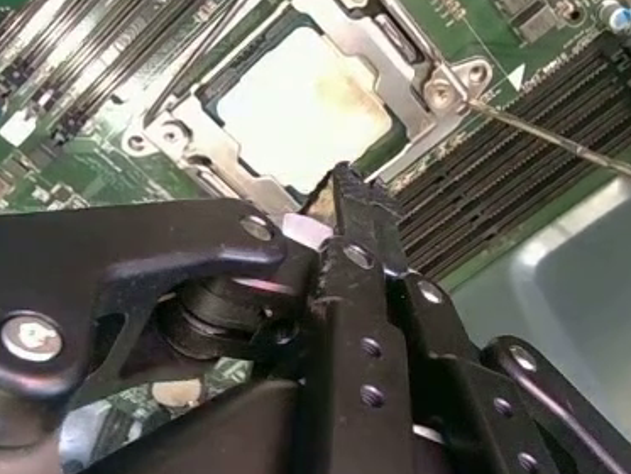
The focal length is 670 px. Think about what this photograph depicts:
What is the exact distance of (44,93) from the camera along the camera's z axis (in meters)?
0.199

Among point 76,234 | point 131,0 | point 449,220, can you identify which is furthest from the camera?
point 449,220

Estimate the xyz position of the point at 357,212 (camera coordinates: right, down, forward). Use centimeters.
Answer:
(0.9, -0.5, 14.4)

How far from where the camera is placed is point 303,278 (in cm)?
11.8

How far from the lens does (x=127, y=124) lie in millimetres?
211

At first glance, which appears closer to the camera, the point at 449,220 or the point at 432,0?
the point at 432,0

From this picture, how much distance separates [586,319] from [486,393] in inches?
5.00

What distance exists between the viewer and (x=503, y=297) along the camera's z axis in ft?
0.772

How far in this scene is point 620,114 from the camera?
0.215 m

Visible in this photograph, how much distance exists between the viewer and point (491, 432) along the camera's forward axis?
85mm

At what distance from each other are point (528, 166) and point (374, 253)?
0.114 m

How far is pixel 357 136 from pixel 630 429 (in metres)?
0.112

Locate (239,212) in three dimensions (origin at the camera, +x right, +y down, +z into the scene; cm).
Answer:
(-1.3, -0.4, 11.4)

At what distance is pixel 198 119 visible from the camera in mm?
205

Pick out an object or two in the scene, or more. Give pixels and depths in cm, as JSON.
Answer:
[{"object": "thin lever", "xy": [552, 137], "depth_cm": 21.7}]

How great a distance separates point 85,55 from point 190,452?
0.518 feet

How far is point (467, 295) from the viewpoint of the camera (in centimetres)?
24.7

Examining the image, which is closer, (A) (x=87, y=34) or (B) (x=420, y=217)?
(A) (x=87, y=34)
